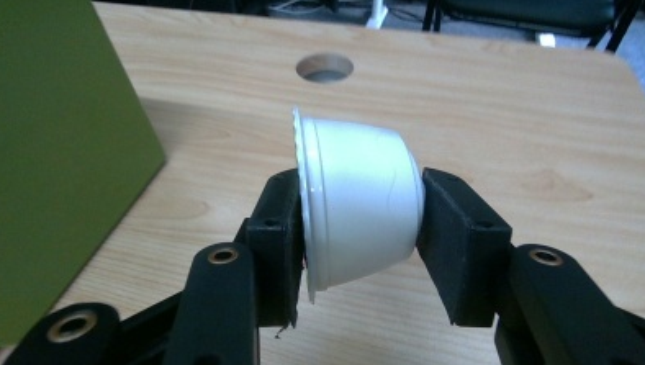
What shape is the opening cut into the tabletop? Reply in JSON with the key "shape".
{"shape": "round"}
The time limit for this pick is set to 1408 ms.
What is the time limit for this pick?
1408 ms
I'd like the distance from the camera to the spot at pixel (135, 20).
about 39.1 cm
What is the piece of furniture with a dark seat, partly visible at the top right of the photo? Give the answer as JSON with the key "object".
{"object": "chair"}
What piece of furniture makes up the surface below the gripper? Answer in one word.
Table
